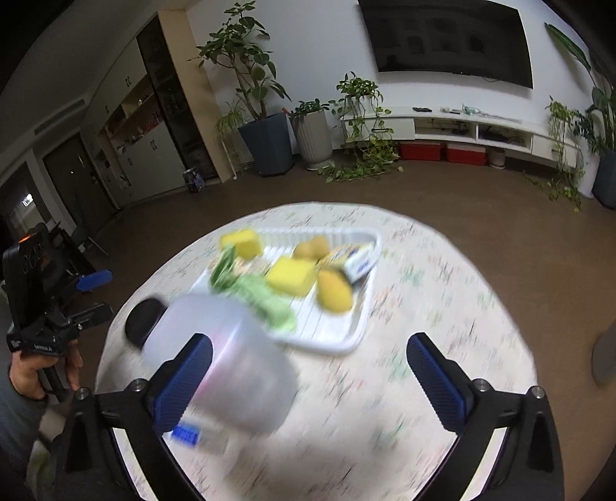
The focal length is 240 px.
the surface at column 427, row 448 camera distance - 15 centimetres.
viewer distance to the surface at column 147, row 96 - 172 centimetres.
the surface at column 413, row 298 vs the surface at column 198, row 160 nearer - The surface at column 413, row 298.
